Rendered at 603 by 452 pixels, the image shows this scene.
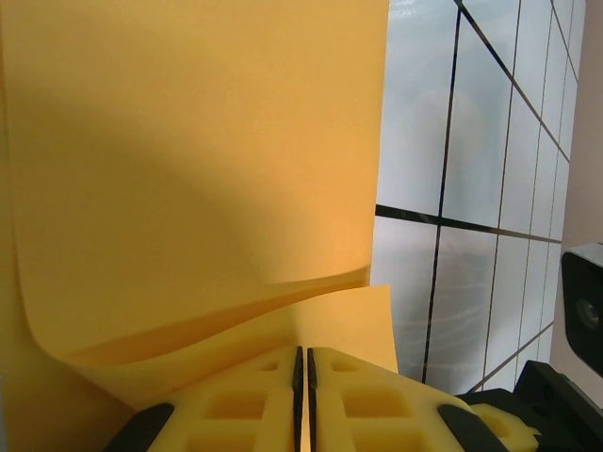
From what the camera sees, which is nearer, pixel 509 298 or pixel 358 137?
pixel 358 137

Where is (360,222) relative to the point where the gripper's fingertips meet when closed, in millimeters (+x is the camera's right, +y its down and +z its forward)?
(18, -36, 25)

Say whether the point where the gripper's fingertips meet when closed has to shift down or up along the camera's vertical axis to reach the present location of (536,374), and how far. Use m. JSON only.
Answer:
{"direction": "down", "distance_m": 0.025}

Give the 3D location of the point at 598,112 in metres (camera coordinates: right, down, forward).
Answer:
(0.400, -0.155, 0.494)

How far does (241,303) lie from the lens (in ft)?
0.280

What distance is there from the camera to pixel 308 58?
0.320ft

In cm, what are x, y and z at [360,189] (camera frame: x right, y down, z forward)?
(1.9, -1.2, 11.8)

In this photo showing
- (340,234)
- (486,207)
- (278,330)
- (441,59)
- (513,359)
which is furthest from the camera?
(513,359)

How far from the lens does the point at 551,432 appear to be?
126mm

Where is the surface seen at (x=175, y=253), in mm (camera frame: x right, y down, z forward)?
(-24, 5, 73)

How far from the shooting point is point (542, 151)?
0.335 metres

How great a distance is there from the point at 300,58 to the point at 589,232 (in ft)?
1.828

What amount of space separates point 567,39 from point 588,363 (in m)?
0.401

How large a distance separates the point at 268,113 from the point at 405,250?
8.5cm

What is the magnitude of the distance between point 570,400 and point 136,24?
6.97 inches

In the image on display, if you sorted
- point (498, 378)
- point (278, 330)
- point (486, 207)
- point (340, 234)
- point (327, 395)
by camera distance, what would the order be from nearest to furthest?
point (327, 395) < point (278, 330) < point (340, 234) < point (486, 207) < point (498, 378)

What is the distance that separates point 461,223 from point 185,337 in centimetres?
16.1

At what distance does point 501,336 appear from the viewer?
0.899ft

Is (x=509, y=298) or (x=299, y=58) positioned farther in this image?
(x=509, y=298)

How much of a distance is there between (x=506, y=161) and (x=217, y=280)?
235 millimetres

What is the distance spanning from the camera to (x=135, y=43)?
0.065 meters

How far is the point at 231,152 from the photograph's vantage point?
0.266 feet

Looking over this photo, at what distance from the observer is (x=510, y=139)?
0.251 meters

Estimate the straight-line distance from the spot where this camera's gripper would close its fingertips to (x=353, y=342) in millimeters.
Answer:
25

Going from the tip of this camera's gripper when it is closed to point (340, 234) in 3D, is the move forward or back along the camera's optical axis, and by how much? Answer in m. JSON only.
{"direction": "forward", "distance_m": 0.018}

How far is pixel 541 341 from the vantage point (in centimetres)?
40.7

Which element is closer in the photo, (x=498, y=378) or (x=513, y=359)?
(x=498, y=378)
